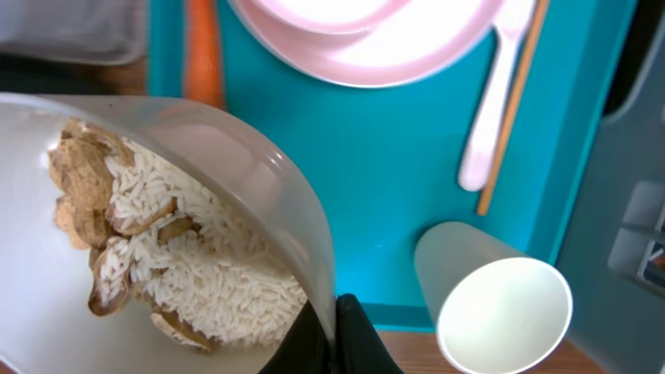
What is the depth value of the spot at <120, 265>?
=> 0.113 m
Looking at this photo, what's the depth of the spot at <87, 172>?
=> 0.103 m
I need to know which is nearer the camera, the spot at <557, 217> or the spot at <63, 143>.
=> the spot at <63, 143>
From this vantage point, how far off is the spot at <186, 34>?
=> 0.203 m
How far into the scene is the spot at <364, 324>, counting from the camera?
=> 0.072 m
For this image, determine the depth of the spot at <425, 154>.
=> 0.244 m
